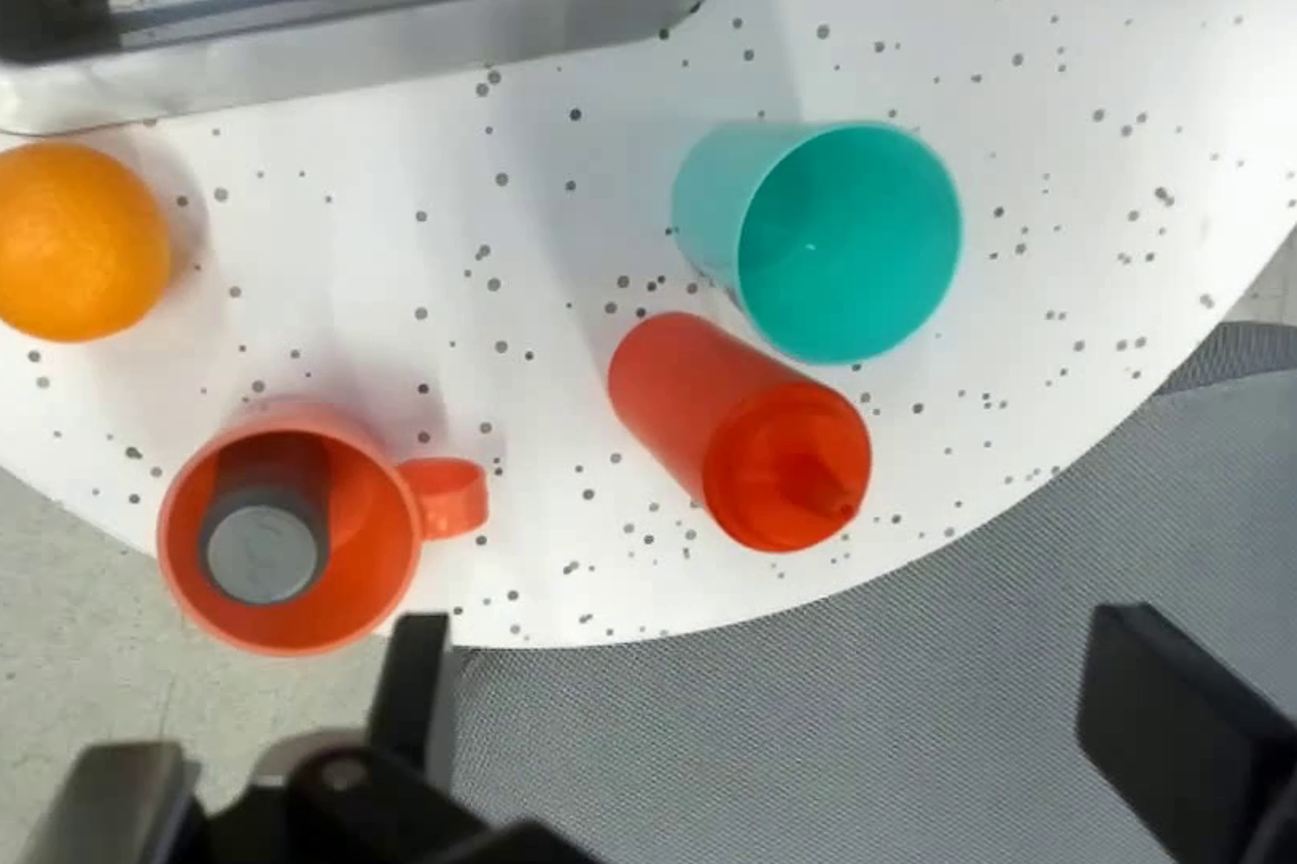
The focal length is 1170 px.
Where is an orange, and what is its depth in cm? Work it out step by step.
Position in the image: (62, 228)
Opposite edges: (39, 143), (88, 339)
Apparent span = sqrt((88 - 39)^2 + (339 - 143)^2) = 202 px
True span ≈ 4.0 cm
Distance from the camera = focal length * true span / apparent span = 1170 * 4.0 / 202 = 23.2 cm
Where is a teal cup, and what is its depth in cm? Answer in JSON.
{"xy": [820, 225], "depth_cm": 25.7}
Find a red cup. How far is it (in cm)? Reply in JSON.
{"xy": [756, 435], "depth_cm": 22.2}
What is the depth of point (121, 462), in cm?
28.8
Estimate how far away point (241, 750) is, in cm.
96.3
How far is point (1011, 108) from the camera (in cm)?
28.5
